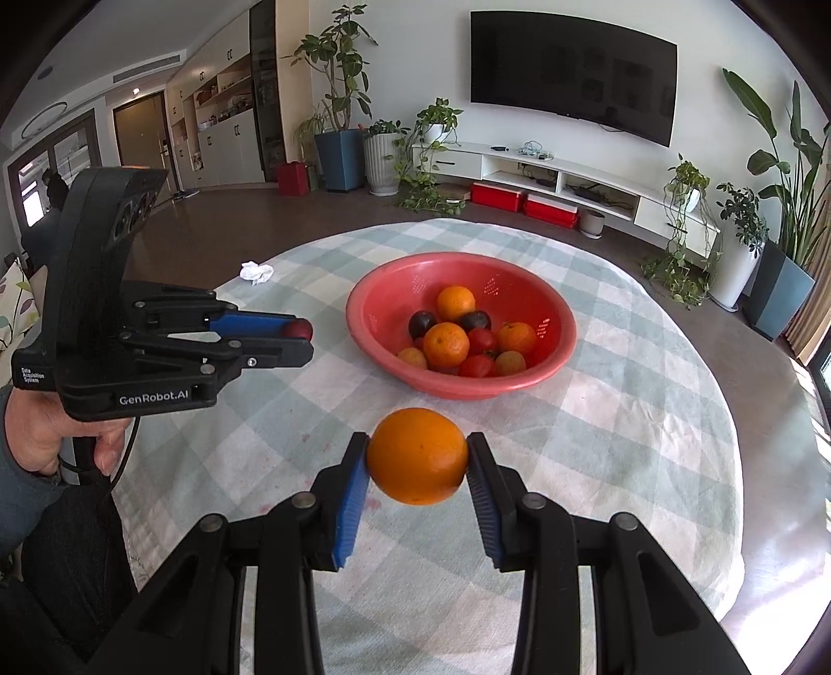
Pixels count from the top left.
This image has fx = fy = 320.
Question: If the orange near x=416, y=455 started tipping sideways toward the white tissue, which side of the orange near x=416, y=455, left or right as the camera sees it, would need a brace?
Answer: left

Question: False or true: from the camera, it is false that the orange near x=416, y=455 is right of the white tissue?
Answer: false

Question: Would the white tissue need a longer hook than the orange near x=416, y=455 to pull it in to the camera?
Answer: yes

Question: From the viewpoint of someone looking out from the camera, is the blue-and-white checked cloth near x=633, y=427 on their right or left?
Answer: right

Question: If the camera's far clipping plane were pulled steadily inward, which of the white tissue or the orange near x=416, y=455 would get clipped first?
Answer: the white tissue

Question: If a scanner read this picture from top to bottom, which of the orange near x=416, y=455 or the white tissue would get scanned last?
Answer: the orange

